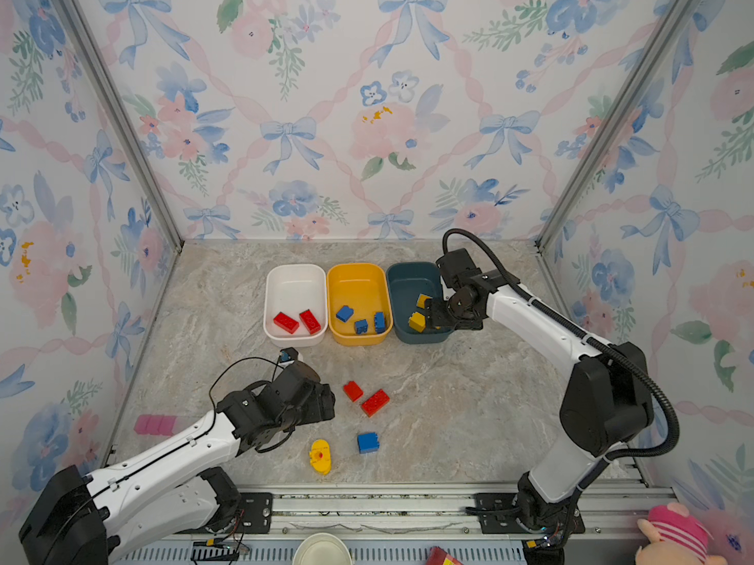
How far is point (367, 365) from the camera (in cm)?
96.5
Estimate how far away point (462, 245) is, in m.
1.235
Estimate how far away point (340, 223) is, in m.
1.216
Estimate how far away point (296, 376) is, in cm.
61.2
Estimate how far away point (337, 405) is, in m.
0.902
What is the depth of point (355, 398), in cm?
90.3
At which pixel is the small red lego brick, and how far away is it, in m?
(354, 392), 0.913 m
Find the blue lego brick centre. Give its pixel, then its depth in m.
(369, 442), 0.843 m
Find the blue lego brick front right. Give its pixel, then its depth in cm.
(346, 312), 104.9 cm
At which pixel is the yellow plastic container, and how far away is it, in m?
(359, 304), 1.062 m
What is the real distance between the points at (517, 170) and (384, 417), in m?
0.757
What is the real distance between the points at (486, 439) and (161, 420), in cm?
72.6
